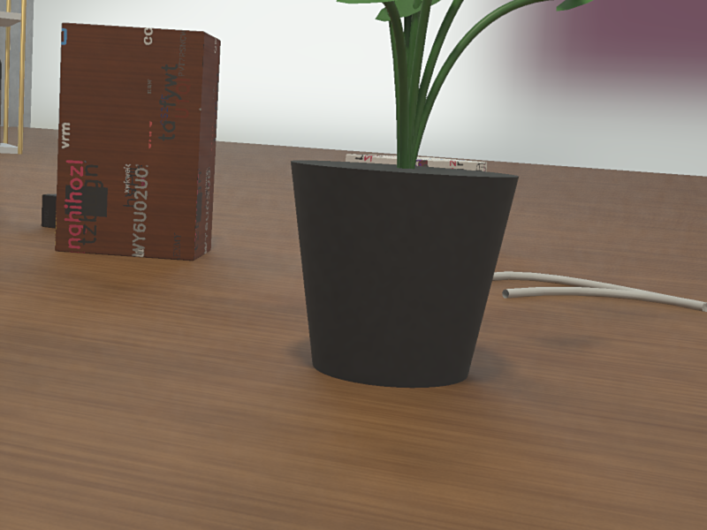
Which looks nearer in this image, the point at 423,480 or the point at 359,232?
the point at 423,480

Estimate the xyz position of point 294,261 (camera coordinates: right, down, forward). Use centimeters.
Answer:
(-4.4, -0.2, 77.9)

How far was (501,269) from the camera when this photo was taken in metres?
0.813

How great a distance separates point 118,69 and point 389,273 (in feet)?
1.316

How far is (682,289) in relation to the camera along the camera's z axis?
76.8 centimetres

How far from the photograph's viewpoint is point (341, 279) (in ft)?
1.339

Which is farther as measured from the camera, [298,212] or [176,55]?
[176,55]

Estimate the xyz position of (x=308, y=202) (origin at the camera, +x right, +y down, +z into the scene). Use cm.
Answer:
(-1.8, -2.5, 41.3)

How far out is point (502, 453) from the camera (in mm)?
335

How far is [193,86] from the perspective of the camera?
2.394 feet

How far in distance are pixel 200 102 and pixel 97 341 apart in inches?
12.09

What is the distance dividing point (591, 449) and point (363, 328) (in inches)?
4.10

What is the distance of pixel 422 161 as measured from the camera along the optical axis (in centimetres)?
94.4

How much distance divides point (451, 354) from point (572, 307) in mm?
248

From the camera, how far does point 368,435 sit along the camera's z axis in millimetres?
345

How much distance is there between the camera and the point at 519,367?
0.466 m

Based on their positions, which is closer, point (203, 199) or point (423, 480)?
point (423, 480)
